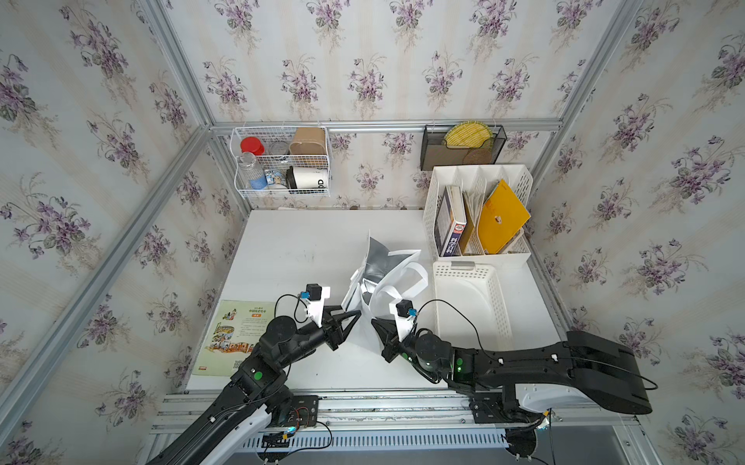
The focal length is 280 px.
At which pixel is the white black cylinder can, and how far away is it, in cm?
(304, 177), 95.1 cm
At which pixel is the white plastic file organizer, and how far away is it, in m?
(474, 214), 0.894 m
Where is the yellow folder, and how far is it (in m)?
(503, 215), 0.988 m
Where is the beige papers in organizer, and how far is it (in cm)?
(474, 201), 93.0 cm
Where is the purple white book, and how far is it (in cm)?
(449, 228), 89.0 cm
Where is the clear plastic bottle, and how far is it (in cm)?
(252, 174), 92.8 cm
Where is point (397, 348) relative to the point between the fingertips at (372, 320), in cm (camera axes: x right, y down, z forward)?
5.8, 4.0, -7.7
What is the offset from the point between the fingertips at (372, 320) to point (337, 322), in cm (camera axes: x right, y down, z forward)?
-7.6, -2.7, -10.5
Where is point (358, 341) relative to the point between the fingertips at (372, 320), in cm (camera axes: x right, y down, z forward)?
-4.1, 9.7, 11.2
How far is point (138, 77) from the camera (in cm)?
68.8
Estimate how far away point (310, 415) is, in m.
0.734
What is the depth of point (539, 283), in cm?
102.1
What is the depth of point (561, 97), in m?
0.920
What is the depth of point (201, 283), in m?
0.944
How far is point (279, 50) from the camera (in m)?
0.817
